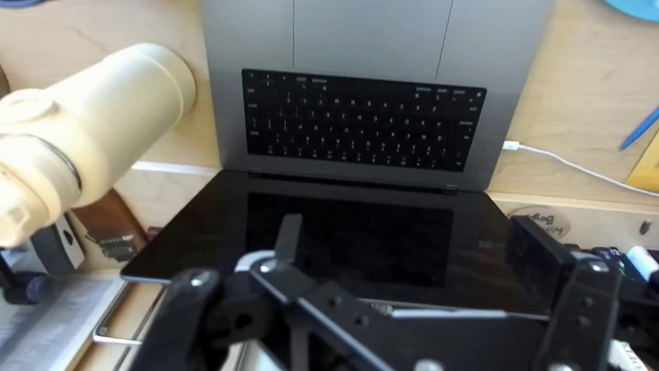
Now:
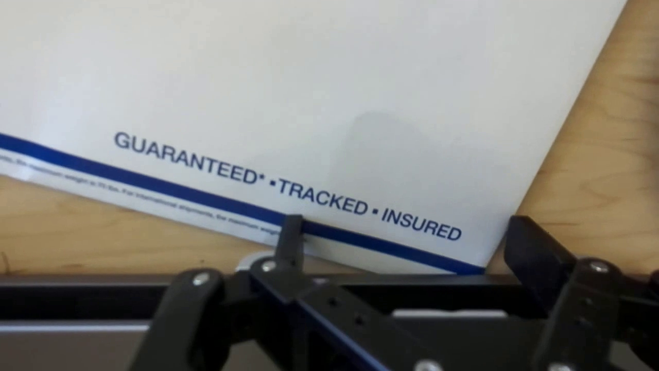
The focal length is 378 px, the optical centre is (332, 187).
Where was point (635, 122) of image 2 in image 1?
out of view
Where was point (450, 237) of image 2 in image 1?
out of view
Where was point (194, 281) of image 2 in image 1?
on the gripper
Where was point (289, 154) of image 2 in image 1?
out of view
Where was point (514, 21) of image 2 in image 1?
out of view
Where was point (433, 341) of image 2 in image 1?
on the gripper
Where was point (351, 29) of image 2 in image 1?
out of view
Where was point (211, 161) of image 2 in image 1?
out of view
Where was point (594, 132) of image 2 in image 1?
out of view
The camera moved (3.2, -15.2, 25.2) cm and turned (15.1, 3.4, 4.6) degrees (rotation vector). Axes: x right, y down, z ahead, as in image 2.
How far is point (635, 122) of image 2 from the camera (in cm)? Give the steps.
Same point in image 1: out of view, so can't triangulate
Depth ≈ 15.3 cm
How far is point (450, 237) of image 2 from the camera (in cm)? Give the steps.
Same point in image 1: out of view, so can't triangulate
Depth ≈ 16.7 cm
